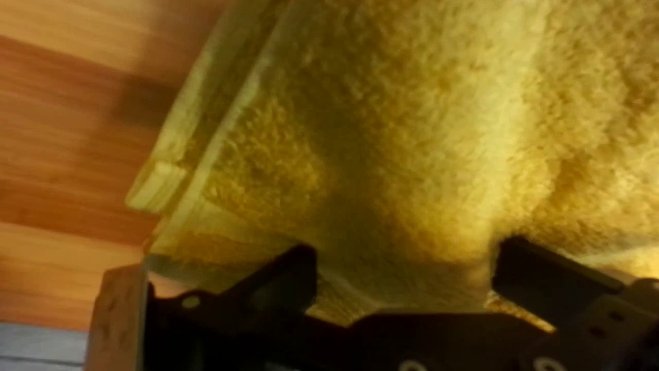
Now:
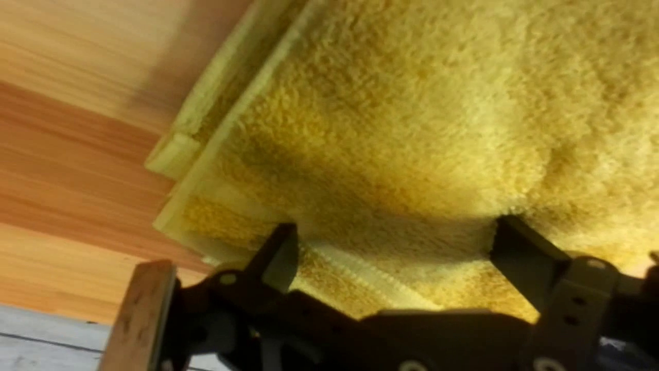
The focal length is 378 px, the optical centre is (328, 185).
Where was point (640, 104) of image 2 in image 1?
out of view
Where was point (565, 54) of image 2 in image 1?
moved
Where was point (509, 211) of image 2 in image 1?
moved
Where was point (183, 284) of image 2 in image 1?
on the gripper
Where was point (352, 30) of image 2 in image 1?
moved
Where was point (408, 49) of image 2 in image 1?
moved
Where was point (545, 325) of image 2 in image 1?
on the gripper
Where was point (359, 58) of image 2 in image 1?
moved
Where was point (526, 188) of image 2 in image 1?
moved
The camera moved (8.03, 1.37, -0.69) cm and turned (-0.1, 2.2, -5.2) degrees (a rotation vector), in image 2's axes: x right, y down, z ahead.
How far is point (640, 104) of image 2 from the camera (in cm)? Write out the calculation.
Match in image 1: out of view, so can't triangulate
Depth by eye ~ 12.0 cm
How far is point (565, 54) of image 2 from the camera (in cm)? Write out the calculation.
Match in image 1: it moved, so can't triangulate
Depth by eye ~ 11.3 cm
